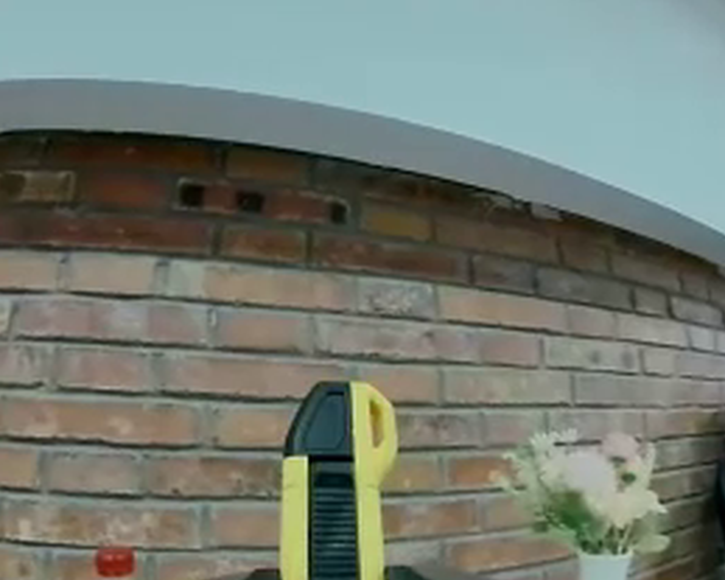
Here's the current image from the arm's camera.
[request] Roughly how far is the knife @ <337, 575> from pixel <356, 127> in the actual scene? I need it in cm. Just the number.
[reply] 47.6
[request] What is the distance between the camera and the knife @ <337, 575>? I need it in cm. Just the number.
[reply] 9.0
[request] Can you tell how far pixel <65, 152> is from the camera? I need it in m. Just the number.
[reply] 0.479
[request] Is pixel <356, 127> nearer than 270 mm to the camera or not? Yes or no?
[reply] No
